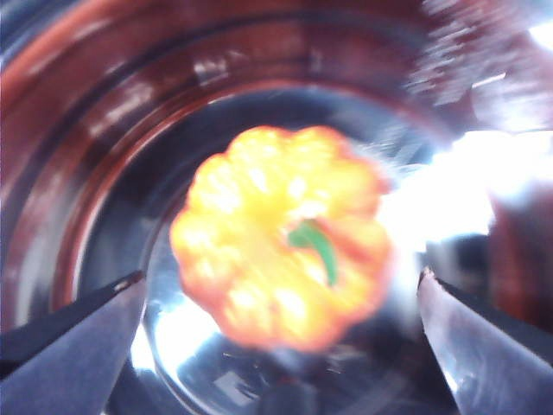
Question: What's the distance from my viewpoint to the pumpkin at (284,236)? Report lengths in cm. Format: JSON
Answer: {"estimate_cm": 13}

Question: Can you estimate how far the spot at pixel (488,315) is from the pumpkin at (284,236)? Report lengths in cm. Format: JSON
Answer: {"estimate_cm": 6}

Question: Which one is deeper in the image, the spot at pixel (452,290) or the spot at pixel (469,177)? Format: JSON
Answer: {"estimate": "spot at pixel (469,177)"}

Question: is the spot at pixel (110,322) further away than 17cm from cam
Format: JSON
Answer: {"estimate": false}

